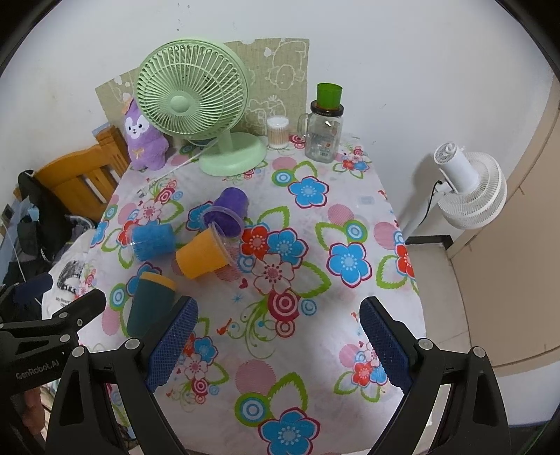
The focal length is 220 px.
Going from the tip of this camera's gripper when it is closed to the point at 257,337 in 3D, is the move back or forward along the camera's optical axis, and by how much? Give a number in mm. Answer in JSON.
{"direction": "forward", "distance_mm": 167}

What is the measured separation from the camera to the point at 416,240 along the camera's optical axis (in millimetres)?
1169

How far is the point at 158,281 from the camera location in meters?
0.289

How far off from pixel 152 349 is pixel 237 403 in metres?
0.262

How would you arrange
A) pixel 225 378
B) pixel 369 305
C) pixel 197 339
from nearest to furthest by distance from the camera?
pixel 369 305 < pixel 225 378 < pixel 197 339

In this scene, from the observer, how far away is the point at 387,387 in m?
0.241

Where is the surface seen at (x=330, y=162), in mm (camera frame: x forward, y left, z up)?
(496, -128, 188)

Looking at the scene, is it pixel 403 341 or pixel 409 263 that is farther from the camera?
pixel 409 263

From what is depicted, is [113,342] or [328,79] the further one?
[328,79]

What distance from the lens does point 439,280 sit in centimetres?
105.5

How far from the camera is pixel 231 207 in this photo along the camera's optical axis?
1.154 ft

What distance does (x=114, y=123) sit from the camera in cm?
45.1

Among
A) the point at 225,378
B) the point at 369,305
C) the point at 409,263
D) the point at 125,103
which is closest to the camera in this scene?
the point at 369,305

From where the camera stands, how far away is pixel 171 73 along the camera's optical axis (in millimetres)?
228

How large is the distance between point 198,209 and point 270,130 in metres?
0.261

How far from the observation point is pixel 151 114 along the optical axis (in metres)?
0.297

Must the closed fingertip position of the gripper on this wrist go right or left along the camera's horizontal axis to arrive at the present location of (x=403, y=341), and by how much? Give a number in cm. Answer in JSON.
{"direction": "right", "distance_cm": 5.0}

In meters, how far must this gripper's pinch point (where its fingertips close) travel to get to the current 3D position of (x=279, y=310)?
0.203

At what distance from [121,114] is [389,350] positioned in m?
0.758

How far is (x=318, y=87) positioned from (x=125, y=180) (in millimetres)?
572

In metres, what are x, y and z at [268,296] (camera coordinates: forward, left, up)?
(0.330, 0.015, -0.090)

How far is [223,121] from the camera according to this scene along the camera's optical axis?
13.49 inches

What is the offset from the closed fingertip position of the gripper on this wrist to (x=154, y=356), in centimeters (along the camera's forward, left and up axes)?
(-6.4, 4.9, -0.9)

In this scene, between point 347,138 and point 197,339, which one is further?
point 347,138

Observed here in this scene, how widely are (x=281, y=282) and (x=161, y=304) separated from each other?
19.4cm

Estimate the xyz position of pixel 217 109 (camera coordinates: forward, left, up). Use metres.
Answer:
(0.301, 0.101, 0.215)

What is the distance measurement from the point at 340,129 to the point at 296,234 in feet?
0.854
